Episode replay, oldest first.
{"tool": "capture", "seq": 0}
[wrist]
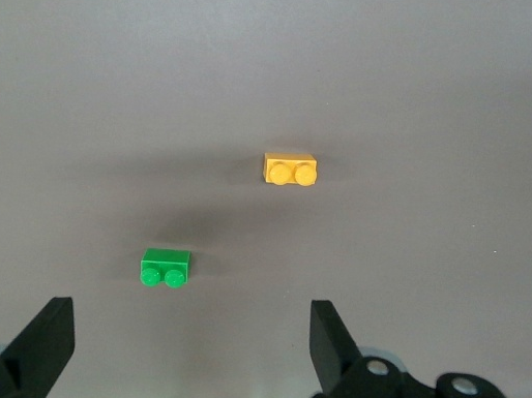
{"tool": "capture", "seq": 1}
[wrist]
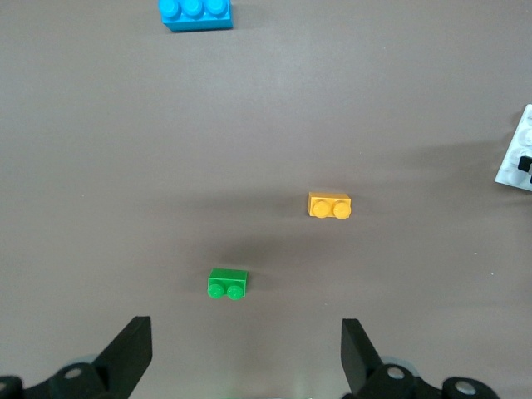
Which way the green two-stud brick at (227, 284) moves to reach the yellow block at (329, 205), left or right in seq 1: right.
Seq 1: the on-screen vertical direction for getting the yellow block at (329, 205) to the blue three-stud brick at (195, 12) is up
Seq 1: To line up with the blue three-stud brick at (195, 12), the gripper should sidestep left.
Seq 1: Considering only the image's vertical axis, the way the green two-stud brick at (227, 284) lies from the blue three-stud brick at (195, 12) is down.
